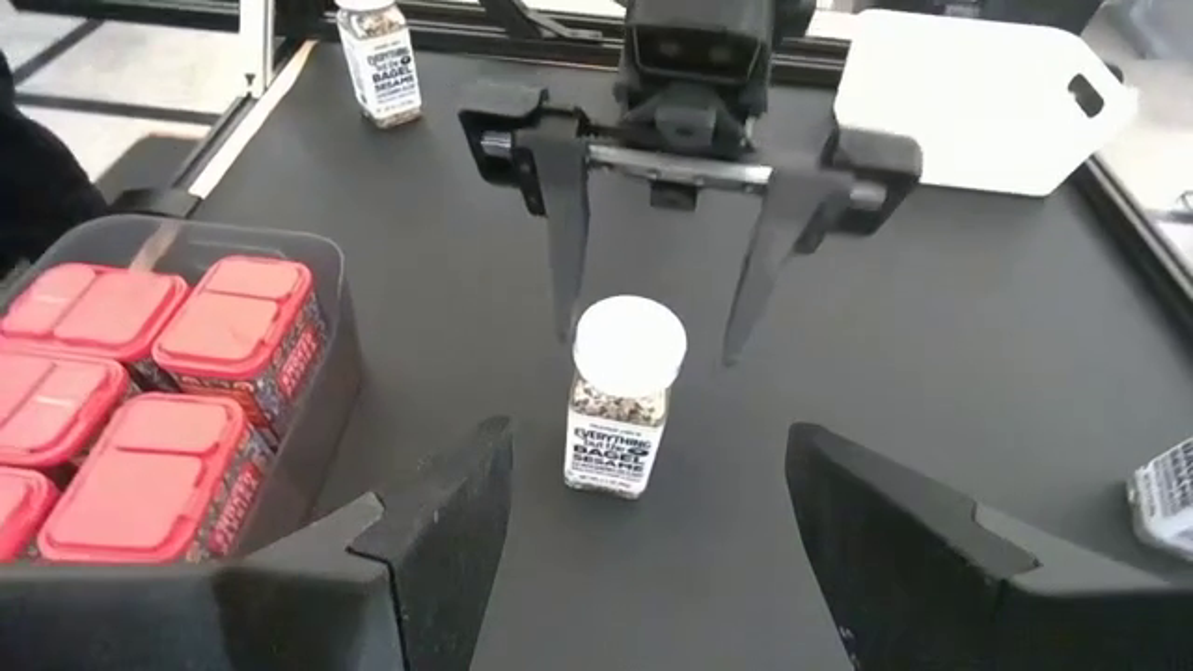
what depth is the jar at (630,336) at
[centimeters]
I'd say 24.8 cm.
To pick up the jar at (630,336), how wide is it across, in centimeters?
roughly 4.0 cm
